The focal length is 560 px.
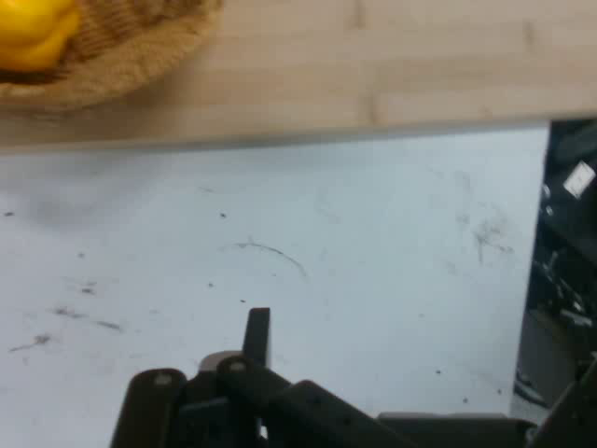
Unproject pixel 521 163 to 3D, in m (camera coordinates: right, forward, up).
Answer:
(0.160, 0.408, 0.043)

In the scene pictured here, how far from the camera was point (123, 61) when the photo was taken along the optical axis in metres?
0.276

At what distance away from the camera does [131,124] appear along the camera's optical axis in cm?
38.1

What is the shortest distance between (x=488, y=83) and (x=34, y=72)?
29.6cm

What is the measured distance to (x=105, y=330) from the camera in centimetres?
37.7

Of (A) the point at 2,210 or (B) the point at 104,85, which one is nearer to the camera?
(B) the point at 104,85

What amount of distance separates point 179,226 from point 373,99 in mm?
159

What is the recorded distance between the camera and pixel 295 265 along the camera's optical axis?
38.9cm

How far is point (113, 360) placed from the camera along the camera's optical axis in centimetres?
37.6

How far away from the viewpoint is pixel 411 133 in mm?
404

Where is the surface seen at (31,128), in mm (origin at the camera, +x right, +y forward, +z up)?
(-178, 378, 63)

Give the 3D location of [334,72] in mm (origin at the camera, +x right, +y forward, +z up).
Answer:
(24, 388, 104)

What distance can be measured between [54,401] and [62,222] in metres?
0.118

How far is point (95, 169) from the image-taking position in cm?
38.8

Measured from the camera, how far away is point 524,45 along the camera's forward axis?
39.3 centimetres

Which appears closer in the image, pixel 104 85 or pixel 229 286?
pixel 104 85

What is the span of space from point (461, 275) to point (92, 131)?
270mm

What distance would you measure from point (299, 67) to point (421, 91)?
8.5 cm

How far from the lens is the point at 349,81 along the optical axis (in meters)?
0.388

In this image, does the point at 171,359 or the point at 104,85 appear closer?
the point at 104,85

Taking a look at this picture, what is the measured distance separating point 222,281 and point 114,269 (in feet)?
0.238
